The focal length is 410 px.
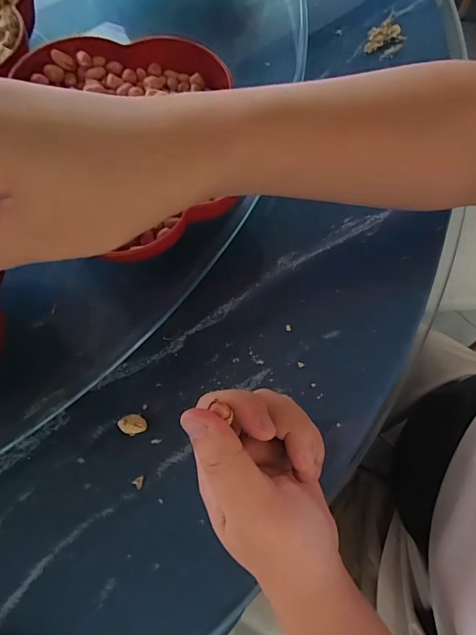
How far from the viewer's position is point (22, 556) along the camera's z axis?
0.277 meters

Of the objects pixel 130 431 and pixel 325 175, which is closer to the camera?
pixel 325 175

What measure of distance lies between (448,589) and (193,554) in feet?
0.608

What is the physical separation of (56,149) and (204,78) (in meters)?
0.219

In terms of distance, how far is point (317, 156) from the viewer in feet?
0.714

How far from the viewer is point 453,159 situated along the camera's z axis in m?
0.243

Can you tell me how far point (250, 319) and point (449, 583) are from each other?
24.5 centimetres

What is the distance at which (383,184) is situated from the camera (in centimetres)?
24.8

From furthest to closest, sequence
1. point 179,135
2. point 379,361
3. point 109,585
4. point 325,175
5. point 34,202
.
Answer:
1. point 379,361
2. point 109,585
3. point 325,175
4. point 179,135
5. point 34,202

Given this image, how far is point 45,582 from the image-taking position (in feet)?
0.883

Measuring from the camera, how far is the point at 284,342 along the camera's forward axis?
31.3 cm

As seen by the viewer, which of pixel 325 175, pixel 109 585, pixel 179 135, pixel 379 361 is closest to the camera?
pixel 179 135

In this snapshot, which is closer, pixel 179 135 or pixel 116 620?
pixel 179 135

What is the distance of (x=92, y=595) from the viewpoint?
262 mm

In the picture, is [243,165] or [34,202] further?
[243,165]

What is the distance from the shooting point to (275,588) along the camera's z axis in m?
0.203

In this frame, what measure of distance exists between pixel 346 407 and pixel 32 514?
222mm

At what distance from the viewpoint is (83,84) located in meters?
0.340

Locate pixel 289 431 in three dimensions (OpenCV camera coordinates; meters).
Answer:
(0.030, 0.061, 0.210)

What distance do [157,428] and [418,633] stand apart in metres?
0.294

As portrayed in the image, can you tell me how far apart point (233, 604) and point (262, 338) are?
0.179 metres

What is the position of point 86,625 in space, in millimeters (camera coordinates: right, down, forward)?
(-88, 190, 255)

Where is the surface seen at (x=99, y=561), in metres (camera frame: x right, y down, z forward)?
(-0.084, 0.158, 0.269)
